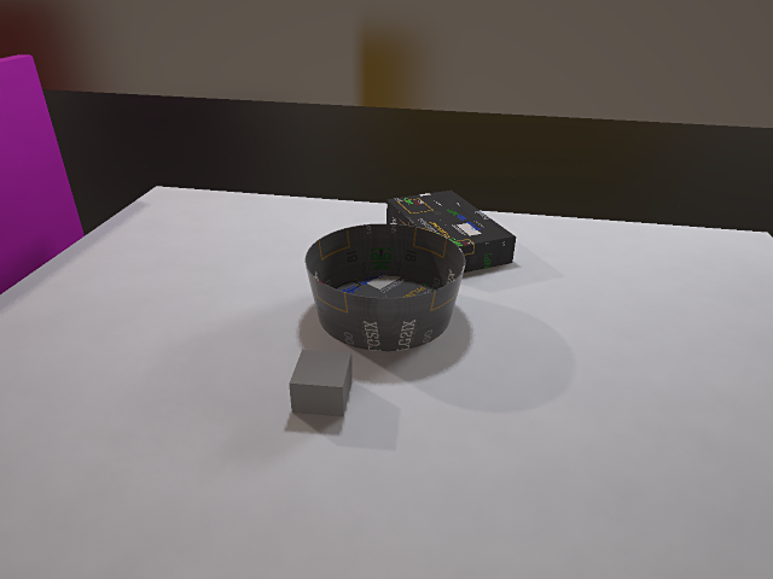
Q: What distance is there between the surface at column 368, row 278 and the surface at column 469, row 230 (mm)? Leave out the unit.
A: 128
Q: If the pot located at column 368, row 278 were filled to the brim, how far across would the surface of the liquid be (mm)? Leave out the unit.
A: 145
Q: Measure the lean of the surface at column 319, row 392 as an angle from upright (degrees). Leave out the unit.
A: 1
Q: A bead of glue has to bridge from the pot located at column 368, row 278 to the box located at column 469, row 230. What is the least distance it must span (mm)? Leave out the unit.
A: 20
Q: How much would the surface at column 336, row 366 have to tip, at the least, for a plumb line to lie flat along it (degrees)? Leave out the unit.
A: 90
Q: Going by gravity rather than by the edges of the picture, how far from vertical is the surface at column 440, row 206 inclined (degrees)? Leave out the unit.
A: 90
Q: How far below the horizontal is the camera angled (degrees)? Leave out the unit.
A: 31
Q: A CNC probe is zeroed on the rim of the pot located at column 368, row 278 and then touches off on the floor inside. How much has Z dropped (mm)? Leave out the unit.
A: 57
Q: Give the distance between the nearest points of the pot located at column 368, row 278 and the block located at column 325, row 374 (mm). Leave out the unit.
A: 39
